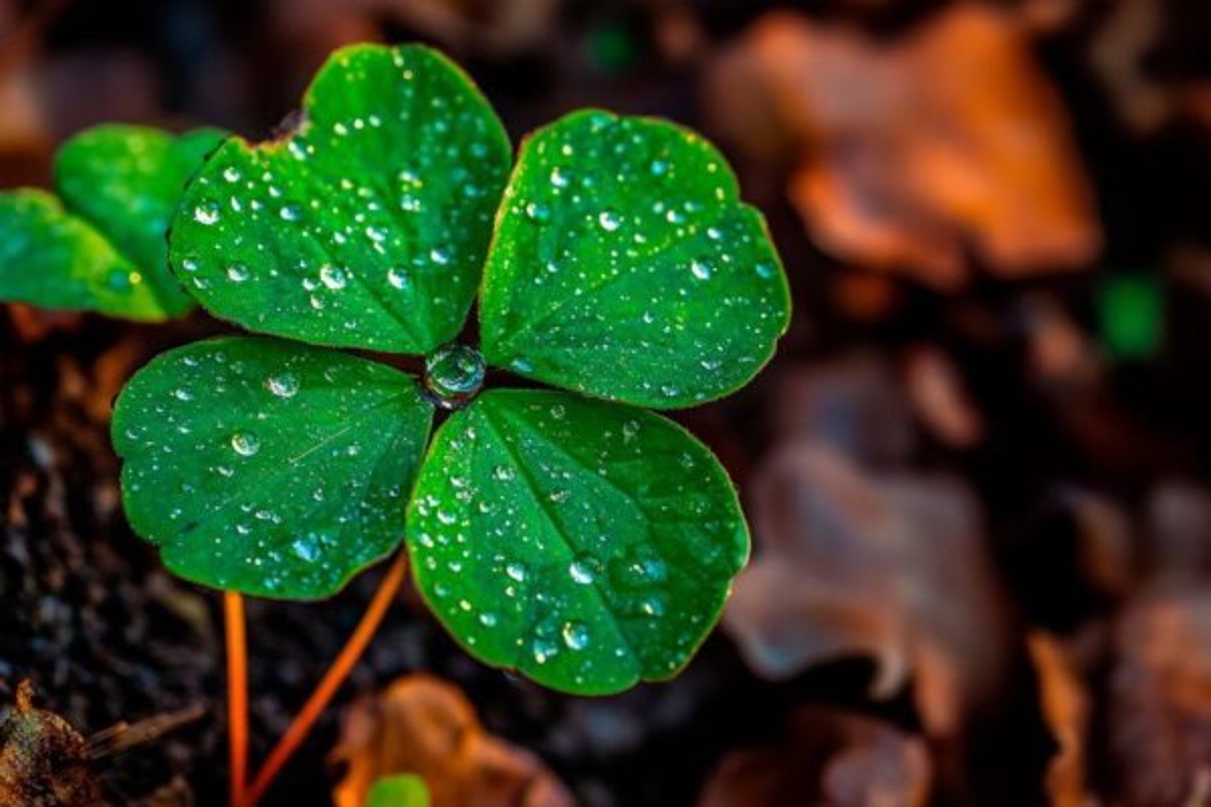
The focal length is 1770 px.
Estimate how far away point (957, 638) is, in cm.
15.1
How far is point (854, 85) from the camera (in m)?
0.180
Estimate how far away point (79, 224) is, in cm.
12.0
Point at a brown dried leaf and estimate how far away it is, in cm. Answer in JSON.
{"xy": [870, 582], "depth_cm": 15.2}
